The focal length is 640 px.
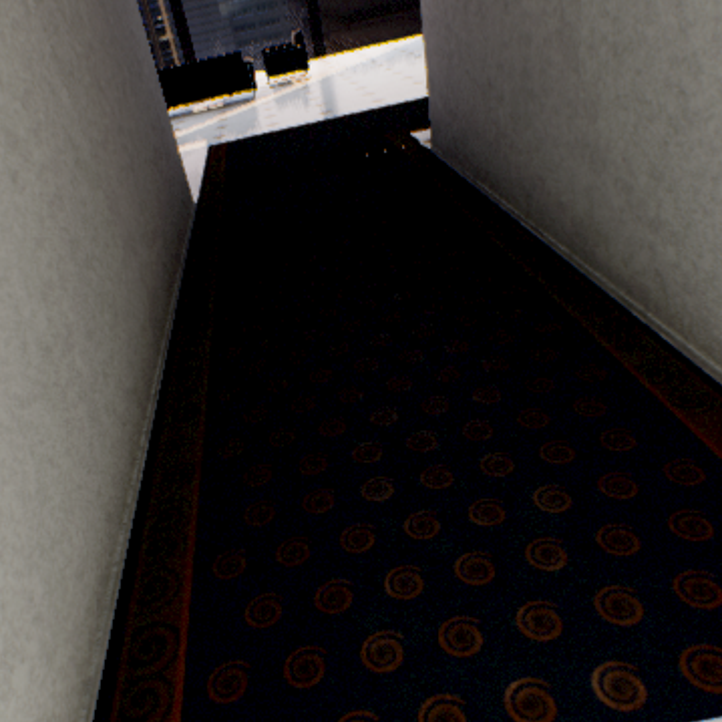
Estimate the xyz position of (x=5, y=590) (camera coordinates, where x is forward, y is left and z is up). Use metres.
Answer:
(1.38, 0.83, -0.53)

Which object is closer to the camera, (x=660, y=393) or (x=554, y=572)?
(x=554, y=572)

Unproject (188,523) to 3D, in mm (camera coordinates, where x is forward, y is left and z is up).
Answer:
(2270, 644, -605)

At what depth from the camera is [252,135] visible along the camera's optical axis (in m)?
8.78

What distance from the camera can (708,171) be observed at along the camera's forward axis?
2.46 meters

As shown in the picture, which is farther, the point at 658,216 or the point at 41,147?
the point at 658,216

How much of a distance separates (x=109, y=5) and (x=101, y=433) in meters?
3.22

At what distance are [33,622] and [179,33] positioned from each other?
16.2m

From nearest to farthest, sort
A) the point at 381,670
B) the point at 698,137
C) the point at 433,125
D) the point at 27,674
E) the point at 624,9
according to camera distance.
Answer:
the point at 27,674 → the point at 381,670 → the point at 698,137 → the point at 624,9 → the point at 433,125

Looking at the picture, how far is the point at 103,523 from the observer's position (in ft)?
6.74

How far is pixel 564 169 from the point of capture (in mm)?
3618

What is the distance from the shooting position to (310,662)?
1.71 m

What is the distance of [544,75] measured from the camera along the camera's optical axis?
3659 millimetres

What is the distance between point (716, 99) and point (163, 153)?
3.84 m

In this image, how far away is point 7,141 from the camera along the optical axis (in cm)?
201

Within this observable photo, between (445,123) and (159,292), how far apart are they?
318 cm

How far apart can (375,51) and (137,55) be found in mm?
11364

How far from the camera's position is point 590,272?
11.5 ft

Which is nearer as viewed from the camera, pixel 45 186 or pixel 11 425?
pixel 11 425

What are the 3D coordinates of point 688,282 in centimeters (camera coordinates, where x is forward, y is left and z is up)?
(268, -126, 29)

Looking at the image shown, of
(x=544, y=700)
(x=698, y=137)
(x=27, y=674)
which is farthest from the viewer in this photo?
(x=698, y=137)

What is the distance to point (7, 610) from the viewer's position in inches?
53.6

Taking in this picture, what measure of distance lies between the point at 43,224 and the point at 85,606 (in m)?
1.27
